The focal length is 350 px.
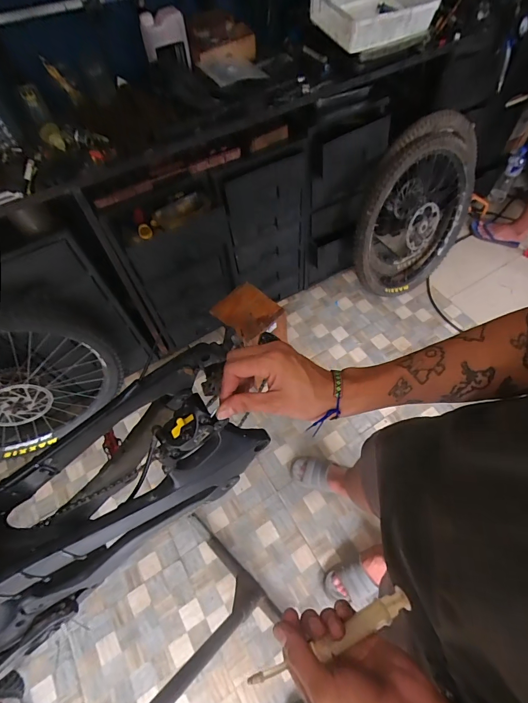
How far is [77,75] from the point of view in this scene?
1008mm

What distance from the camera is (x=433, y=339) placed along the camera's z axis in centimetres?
159.7

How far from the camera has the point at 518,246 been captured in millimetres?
1895

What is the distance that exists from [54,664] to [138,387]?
4.145ft

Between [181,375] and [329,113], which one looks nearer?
[181,375]

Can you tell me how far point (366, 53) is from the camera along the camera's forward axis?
1094 millimetres

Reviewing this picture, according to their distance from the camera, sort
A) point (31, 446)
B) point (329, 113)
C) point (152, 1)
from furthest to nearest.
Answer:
point (31, 446) > point (329, 113) > point (152, 1)

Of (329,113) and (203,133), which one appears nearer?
(203,133)

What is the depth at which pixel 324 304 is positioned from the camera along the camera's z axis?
1.791m

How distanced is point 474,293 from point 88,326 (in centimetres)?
179.1

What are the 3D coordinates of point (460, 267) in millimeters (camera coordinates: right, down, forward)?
(1075, -457, 1868)

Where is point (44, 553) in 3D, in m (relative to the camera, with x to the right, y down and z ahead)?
(-0.245, 0.227, 0.400)

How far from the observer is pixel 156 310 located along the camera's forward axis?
143.9 centimetres

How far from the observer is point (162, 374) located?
512 millimetres

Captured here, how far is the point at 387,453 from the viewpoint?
1.795 ft

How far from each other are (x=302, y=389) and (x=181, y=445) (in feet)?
0.465

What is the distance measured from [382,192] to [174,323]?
39.62 inches

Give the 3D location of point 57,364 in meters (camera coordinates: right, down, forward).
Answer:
(-0.764, 0.050, 1.324)

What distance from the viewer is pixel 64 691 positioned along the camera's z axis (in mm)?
1110

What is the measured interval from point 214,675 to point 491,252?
2.270 m

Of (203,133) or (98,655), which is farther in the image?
(98,655)

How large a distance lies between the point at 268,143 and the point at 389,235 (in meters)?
1.130

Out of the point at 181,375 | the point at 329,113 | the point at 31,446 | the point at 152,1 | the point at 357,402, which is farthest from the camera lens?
the point at 31,446
